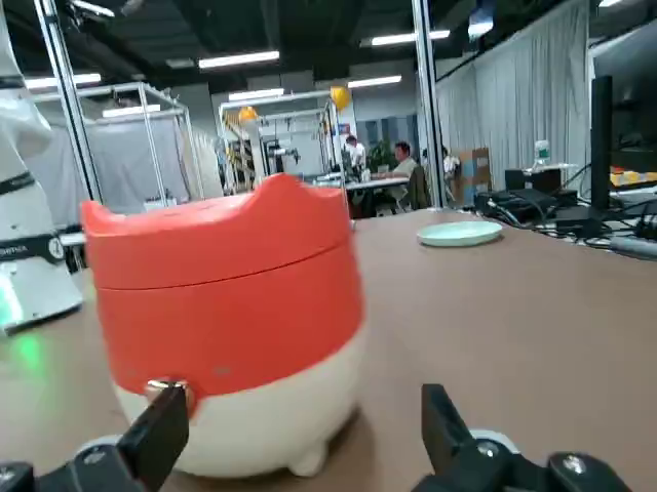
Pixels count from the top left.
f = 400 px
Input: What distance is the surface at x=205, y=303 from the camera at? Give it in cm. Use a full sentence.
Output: From the viewpoint of this photo, the surface at x=205, y=303 is 20 cm away.
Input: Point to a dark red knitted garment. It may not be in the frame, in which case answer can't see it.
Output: can't see it
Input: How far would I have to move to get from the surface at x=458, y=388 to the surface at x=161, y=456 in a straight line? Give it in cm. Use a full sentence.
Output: The 3D distance between the surface at x=458, y=388 and the surface at x=161, y=456 comes to 27 cm.
